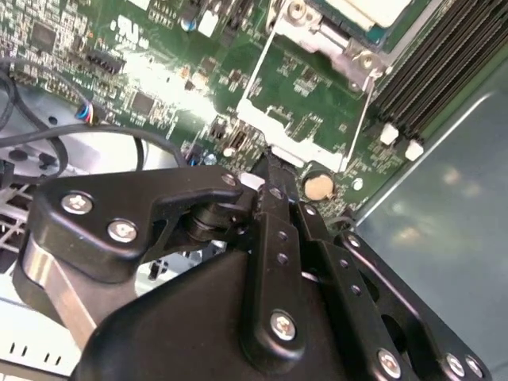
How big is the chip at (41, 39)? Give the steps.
True span ≈ 1.2 cm
Endpoints: (39, 48), (46, 26)
Apparent span = √((46 − 39)² + (48 − 26)²) = 23 px
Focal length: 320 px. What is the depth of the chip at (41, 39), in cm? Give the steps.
Depth = focal length × true span / apparent span = 320 × 1.2 / 23 = 16.7 cm
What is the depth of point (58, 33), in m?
0.164
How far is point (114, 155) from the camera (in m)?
0.215
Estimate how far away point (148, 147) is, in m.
0.212
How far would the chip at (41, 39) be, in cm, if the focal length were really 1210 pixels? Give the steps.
Depth = focal length × true span / apparent span = 1210 × 1.2 / 23 = 63.1 cm
